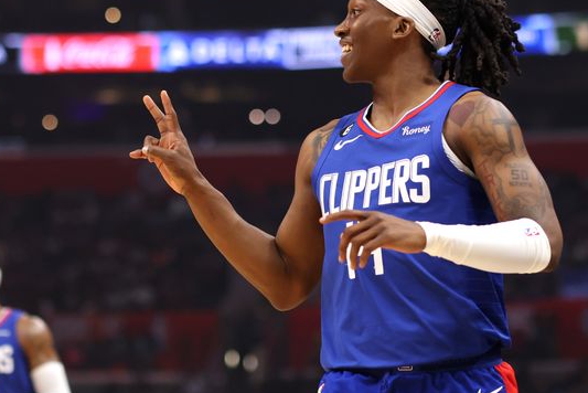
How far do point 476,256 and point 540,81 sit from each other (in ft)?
175

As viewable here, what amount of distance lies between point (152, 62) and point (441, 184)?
166 feet

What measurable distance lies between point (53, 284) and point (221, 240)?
42.5 meters

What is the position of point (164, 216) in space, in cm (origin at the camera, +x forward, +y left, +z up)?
(5620, 296, -47)

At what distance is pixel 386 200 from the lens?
713cm

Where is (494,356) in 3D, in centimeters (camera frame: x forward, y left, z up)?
(707, -58, -46)

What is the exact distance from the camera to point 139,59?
57.5 m

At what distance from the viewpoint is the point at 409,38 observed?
25.2 feet

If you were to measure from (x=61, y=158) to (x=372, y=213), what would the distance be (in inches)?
2154

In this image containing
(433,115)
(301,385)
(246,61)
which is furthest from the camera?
(246,61)

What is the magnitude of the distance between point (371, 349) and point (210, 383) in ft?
121

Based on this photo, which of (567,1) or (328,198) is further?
(567,1)

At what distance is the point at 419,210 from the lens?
703cm

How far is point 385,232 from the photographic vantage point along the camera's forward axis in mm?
5949

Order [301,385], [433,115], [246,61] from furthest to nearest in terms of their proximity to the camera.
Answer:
[246,61] > [301,385] > [433,115]

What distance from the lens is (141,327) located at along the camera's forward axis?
4677 centimetres

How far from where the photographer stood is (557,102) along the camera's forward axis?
194 feet

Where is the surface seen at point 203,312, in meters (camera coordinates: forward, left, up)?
(46.80, 1.72, -2.22)

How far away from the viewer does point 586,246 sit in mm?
45585

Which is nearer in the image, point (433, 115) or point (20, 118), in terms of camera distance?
point (433, 115)

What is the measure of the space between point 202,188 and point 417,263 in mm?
1102

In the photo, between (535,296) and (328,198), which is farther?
(535,296)

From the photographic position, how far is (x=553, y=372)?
4060 cm
